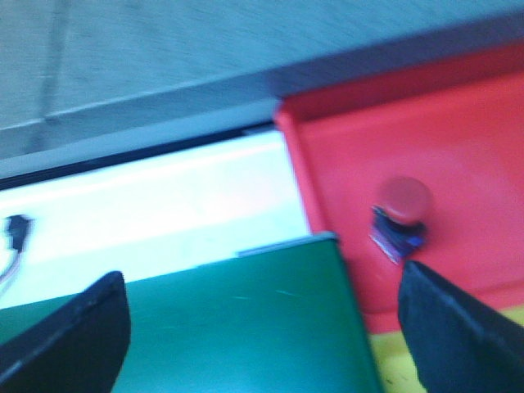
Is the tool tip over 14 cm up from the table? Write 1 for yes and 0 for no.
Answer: 1.
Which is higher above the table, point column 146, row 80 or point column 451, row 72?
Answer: Point column 146, row 80.
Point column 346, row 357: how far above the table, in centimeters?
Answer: 6.9 cm.
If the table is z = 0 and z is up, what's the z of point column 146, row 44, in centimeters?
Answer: 9.4 cm.
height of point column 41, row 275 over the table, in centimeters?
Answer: 0.0 cm.
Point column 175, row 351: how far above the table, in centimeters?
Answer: 7.0 cm.
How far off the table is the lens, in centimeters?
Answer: 34.8 cm.
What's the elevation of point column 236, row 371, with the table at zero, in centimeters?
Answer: 6.9 cm.
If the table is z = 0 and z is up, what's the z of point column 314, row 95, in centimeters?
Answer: 4.0 cm.
